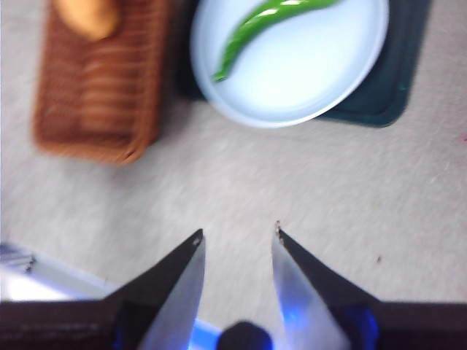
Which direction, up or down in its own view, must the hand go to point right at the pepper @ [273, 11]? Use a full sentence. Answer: In this camera frame, the fingers aim at the pepper @ [273, 11] once they move up.
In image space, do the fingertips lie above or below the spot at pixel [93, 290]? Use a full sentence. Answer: In the photo, the fingertips are above the spot at pixel [93, 290].
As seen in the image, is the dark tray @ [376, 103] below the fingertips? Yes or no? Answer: No.
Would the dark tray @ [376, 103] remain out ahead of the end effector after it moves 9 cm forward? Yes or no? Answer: Yes
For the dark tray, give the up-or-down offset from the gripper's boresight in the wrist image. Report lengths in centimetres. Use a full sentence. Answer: In the eye-in-hand camera, the up/down gap between the gripper's aim and the dark tray is 2.0 cm up.
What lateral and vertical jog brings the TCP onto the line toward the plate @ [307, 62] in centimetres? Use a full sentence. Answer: For a straight-on approach to the plate, shift the end effector 7.1 cm to the right and 5.6 cm up.
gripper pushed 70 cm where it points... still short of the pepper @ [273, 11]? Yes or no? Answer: No
